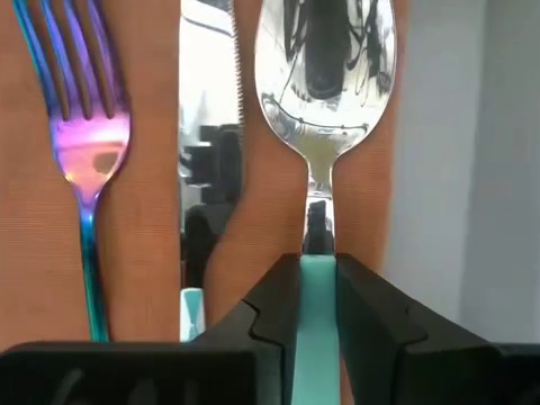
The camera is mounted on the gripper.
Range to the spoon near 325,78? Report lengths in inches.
4.1 in

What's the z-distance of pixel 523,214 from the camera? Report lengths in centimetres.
11.2 cm

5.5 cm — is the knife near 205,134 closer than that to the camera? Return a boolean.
False

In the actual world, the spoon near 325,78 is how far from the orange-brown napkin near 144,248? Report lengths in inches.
2.9 in

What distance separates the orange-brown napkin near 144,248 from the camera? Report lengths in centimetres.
11.3 cm

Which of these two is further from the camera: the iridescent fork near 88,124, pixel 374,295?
The iridescent fork near 88,124

